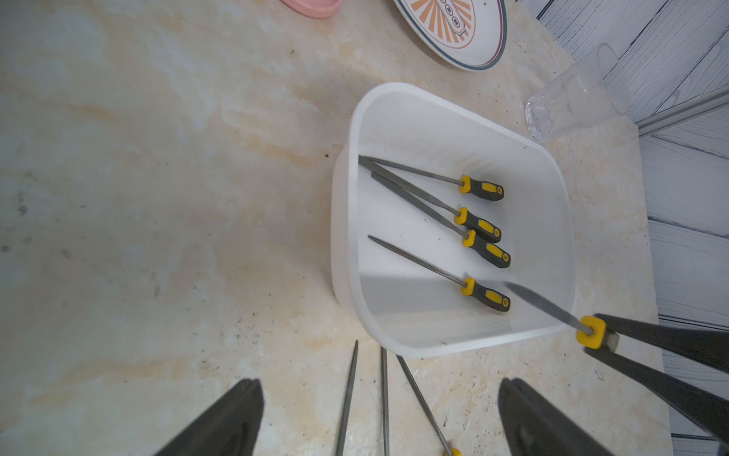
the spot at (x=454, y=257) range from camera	0.256 metres
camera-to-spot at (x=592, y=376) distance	0.378 metres
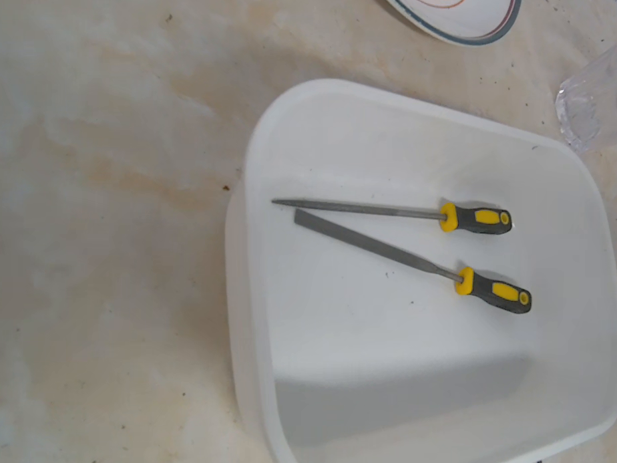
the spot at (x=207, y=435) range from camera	0.197 metres
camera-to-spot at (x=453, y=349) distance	0.271 metres
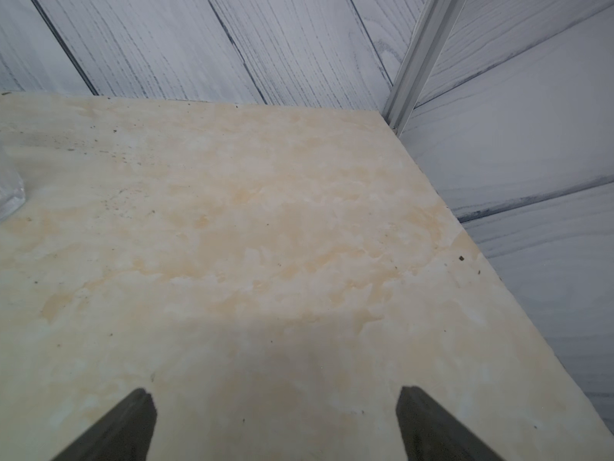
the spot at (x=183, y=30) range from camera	0.301 metres
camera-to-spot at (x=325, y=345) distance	0.167 metres
